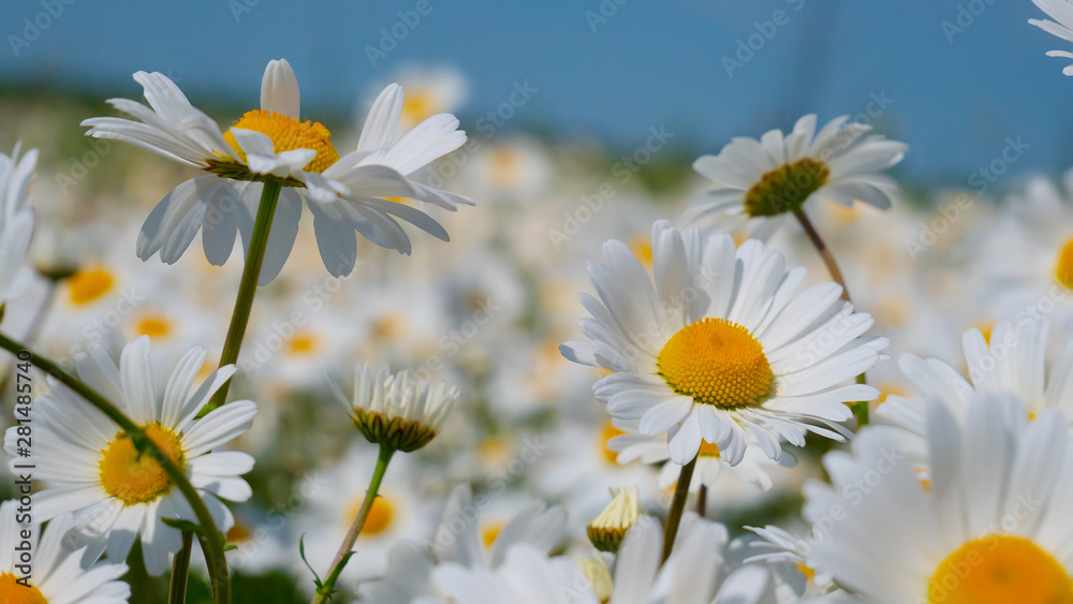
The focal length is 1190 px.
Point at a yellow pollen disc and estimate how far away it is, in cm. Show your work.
Pixel: (717, 365)
Edge pixels: (663, 349), (774, 382)
Size in pixels = √((774 - 663)² + (382 - 349)²) = 116 px
True size ≈ 1.6 cm
Depth = focal length · true size / size in pixels = 1190 · 1.6 / 116 = 16.4 cm
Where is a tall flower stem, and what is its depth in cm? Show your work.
Pixel: (247, 285)
Edge pixels: (208, 412), (273, 180)
Size in pixels = √((273 - 208)² + (412 - 180)²) = 241 px
True size ≈ 3.0 cm
Depth = focal length · true size / size in pixels = 1190 · 3.0 / 241 = 14.8 cm
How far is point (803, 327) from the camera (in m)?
0.169
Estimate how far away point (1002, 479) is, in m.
0.124
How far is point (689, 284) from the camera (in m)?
0.176
